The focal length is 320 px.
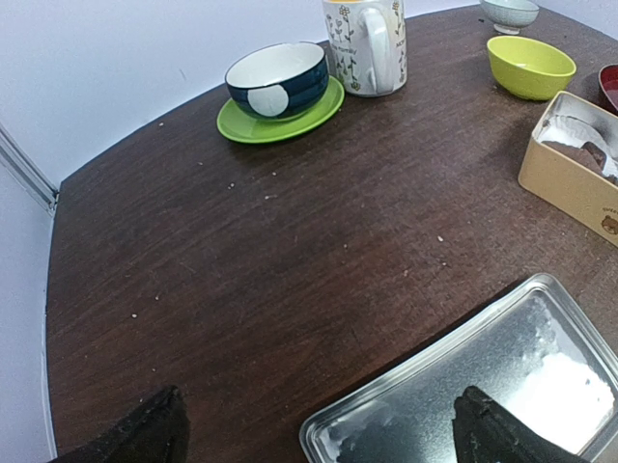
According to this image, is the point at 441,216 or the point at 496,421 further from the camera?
the point at 441,216

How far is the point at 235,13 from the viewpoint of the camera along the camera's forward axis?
416 mm

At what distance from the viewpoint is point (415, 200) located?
0.834 feet

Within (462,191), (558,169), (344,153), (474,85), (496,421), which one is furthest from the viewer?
(474,85)

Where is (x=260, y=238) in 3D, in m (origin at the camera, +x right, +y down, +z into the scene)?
(-0.047, -0.002, 0.262)

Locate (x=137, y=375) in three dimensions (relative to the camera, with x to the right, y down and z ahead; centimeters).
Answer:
(-13.8, 10.3, 20.9)

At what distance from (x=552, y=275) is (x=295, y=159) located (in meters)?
0.25

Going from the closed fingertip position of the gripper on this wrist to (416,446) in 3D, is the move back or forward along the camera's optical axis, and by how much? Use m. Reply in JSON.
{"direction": "forward", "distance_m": 0.060}

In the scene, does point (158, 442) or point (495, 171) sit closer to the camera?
point (158, 442)

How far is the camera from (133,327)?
234 millimetres

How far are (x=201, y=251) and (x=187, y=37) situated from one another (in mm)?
368

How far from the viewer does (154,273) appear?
0.864 ft

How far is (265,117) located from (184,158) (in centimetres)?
11.3

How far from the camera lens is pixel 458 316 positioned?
19.4 centimetres

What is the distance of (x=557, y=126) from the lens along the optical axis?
0.840 ft

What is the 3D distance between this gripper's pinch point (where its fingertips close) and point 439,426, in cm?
10.7

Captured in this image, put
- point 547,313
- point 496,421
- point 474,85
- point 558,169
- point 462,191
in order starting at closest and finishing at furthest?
point 496,421
point 547,313
point 558,169
point 462,191
point 474,85

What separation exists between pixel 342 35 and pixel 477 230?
239 mm

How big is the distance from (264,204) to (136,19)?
371 millimetres

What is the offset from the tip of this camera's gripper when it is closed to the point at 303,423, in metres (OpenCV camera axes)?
(-0.009, 0.052, 0.074)

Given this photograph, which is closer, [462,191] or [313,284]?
[313,284]

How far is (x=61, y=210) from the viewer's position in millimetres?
367

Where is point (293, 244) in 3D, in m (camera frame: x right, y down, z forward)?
(-0.019, 0.003, 0.252)

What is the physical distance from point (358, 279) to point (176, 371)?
0.15 meters

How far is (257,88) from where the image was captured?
28.4 cm

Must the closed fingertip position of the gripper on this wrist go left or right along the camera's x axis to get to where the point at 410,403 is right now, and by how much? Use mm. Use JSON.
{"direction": "right", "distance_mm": 53}

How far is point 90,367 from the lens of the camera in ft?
0.72
